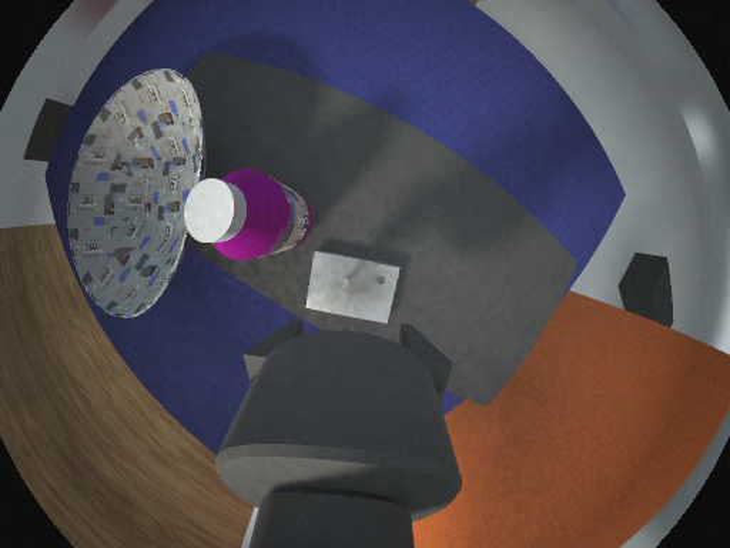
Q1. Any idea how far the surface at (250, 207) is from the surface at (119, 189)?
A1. 0.236 m

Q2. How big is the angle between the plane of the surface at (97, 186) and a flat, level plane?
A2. 53°

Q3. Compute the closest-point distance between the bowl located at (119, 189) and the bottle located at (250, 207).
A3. 0.008 m

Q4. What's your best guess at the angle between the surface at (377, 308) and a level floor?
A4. 0°

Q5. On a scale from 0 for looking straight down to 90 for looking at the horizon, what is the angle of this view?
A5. 9°

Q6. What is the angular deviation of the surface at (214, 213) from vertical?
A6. 90°

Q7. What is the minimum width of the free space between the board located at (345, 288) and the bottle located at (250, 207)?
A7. 0.014 m

